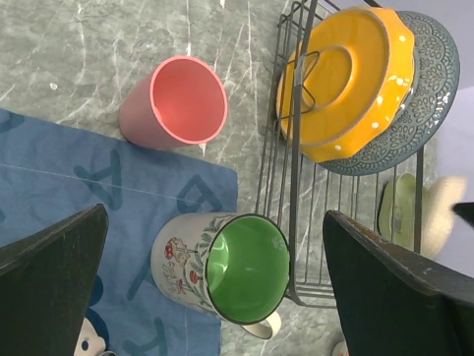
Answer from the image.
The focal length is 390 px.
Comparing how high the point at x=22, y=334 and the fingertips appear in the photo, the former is lower.
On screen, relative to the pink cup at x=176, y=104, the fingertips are lower.
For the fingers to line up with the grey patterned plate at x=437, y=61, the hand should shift 22.3 centimeters right.
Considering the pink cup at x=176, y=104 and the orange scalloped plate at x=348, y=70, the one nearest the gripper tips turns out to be the pink cup.
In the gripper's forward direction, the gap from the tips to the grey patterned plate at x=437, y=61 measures 26.9 centimeters.
